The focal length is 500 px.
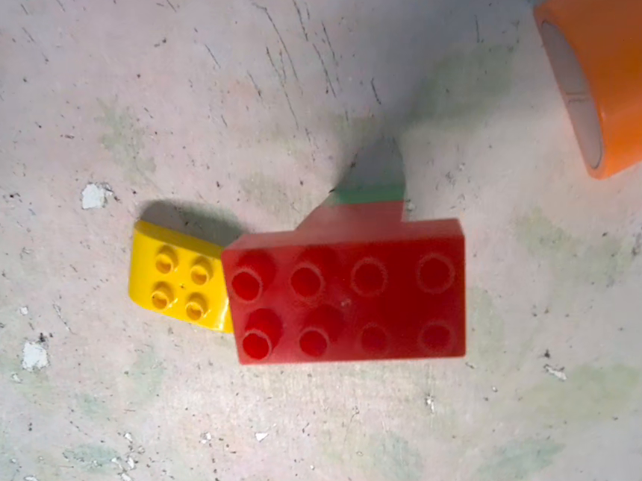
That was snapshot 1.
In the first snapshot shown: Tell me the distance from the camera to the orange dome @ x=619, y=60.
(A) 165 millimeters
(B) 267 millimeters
(A) 165 millimeters

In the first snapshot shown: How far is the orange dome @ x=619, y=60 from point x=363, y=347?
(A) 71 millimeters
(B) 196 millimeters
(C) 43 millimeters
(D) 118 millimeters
(D) 118 millimeters

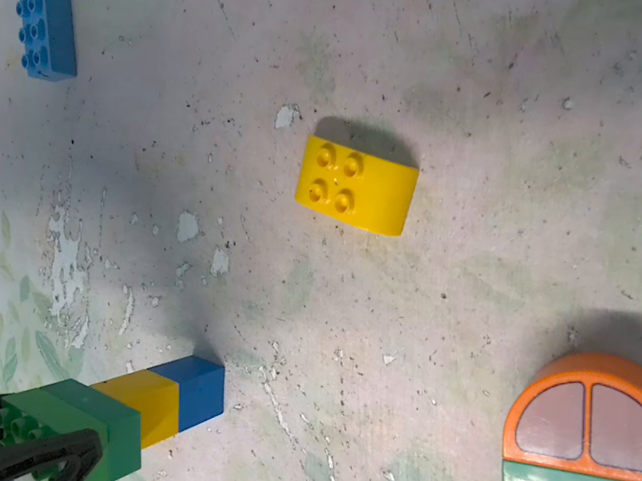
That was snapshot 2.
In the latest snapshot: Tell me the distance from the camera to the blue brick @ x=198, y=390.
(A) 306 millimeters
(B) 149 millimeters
(A) 306 millimeters

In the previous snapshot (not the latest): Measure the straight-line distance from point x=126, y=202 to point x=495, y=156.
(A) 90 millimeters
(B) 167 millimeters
(B) 167 millimeters

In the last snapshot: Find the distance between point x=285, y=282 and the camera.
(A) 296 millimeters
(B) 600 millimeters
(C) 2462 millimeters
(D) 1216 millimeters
(A) 296 millimeters

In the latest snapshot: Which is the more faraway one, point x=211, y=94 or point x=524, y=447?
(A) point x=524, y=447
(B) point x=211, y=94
(B) point x=211, y=94

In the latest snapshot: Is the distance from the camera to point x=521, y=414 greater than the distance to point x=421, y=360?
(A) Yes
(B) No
(B) No

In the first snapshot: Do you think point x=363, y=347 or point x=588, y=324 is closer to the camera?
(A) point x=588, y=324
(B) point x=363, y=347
(B) point x=363, y=347

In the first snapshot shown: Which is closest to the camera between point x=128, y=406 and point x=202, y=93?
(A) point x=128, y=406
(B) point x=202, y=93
(B) point x=202, y=93

